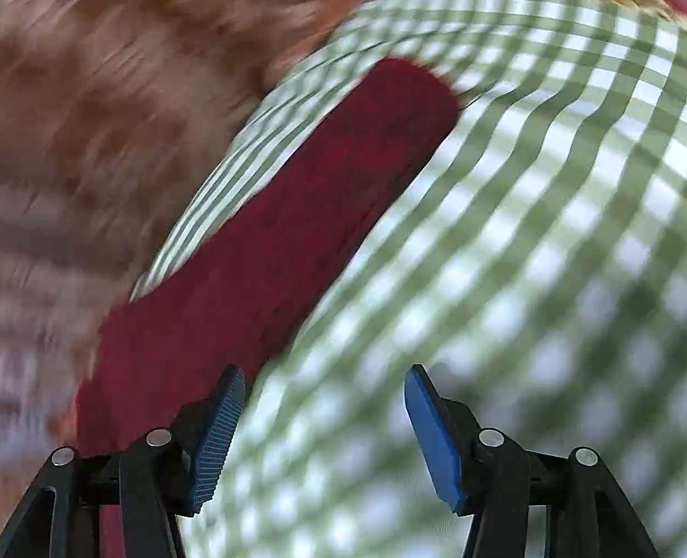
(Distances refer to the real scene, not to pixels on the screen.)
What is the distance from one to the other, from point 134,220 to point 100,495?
376 millimetres

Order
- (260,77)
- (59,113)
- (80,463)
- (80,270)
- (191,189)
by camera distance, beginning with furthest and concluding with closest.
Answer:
1. (191,189)
2. (260,77)
3. (80,270)
4. (59,113)
5. (80,463)

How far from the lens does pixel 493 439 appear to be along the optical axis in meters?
0.079

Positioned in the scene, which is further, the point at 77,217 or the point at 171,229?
the point at 171,229

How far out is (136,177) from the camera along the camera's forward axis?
34.3cm

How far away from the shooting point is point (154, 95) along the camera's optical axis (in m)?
0.300

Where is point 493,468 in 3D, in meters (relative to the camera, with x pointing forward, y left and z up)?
(0.068, -0.037, -0.045)

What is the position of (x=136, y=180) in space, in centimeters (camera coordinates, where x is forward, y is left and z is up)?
(34.5, 24.5, 12.0)

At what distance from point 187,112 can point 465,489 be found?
420 millimetres

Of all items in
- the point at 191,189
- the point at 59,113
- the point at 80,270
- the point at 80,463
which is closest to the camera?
the point at 80,463

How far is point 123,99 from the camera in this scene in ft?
0.944

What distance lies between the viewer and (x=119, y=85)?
0.888 feet

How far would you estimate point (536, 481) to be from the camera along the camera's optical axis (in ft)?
0.216

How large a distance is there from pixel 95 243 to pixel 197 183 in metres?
0.155

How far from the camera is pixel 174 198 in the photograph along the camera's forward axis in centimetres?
39.5

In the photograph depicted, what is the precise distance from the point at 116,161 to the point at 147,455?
37.4cm

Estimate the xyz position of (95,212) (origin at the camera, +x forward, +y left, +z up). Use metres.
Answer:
(0.310, 0.279, 0.077)

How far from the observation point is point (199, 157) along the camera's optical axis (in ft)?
1.289

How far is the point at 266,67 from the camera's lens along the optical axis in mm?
352

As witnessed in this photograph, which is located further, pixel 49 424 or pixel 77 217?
pixel 49 424

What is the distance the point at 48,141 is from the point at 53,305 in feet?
0.718

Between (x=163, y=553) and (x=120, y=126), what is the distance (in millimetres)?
413

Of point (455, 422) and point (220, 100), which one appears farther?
point (220, 100)
